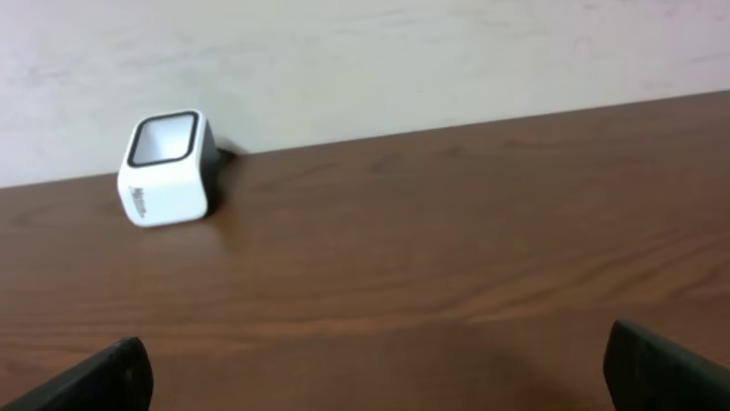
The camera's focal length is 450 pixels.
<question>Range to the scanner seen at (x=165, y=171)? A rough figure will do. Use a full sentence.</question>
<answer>Looking through the camera, the scanner seen at (x=165, y=171) is about 46cm away.</answer>
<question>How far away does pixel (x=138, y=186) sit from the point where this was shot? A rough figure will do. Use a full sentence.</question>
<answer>Measured from the camera, pixel (x=138, y=186) is 46cm away.</answer>
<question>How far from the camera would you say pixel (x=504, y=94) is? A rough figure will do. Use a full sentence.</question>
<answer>Pixel (x=504, y=94) sits 59cm from the camera.</answer>
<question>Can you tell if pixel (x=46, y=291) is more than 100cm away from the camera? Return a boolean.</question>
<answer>False</answer>
